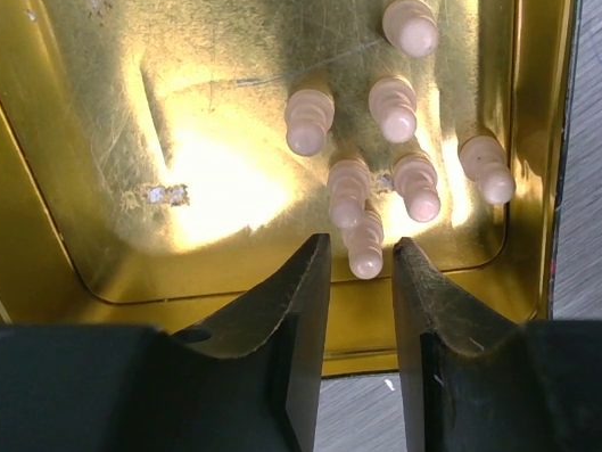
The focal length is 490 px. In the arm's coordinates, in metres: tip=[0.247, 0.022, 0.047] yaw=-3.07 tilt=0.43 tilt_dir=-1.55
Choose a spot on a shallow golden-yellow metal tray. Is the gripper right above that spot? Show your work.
Shallow golden-yellow metal tray: at (117, 33)
Spot straight below the gripper: (358, 224)
Offset right in the picture ~ -0.074 m
Offset up in the picture ~ 0.059 m
Picture right, in the arm's axes = (cos(yaw), sin(yaw)) = (cos(-3.07), sin(-3.07)) = (-0.997, -0.072)
Picture up, in the arm's axes = (-sin(yaw), cos(yaw)) = (0.072, -0.997)
Move = offset right * picture right + offset up * picture up = -0.074 * (-0.997, -0.072) + 0.059 * (0.072, -0.997) = (0.078, -0.053) m
Goal = tip + move = (0.247, 0.022) + (0.078, -0.053) = (0.325, -0.031) m
Length of the move = sqrt(0.078**2 + (-0.053)**2) = 0.094 m
Lined up (within 0.02 m)? 0.094 >= 0.02, so no
